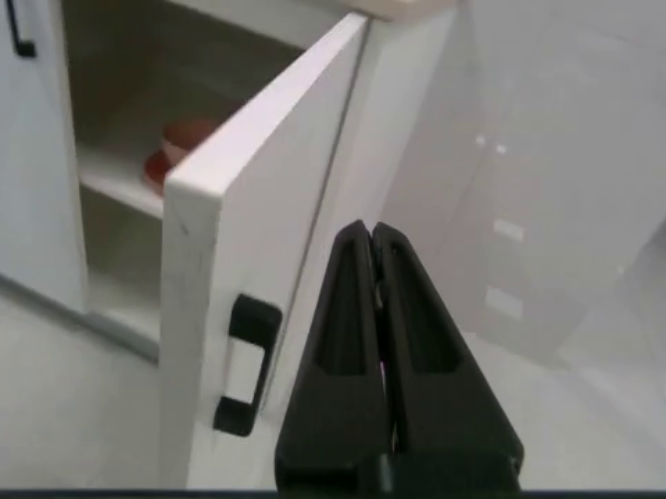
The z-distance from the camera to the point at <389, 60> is 50.8 cm.
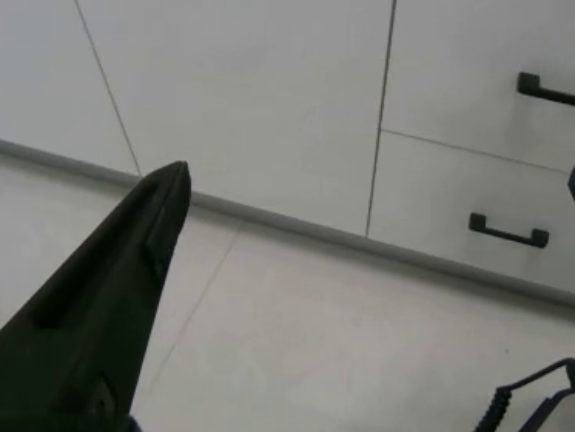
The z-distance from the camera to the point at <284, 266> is 84.8 cm.
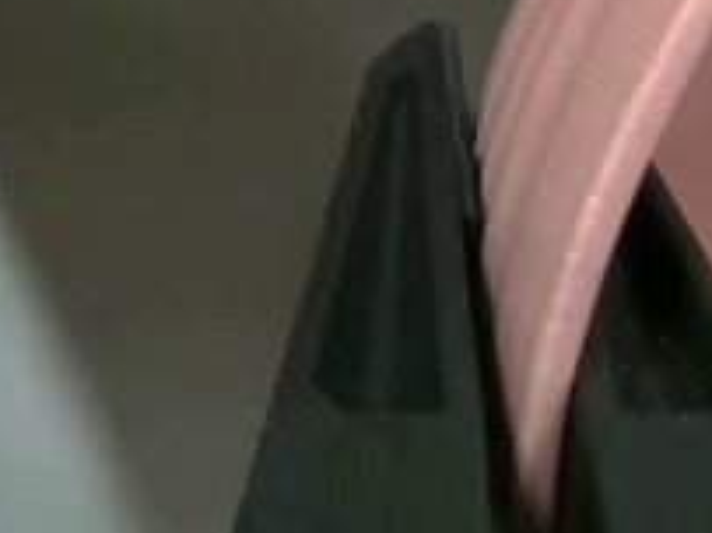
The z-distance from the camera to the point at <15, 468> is 19.4 cm.
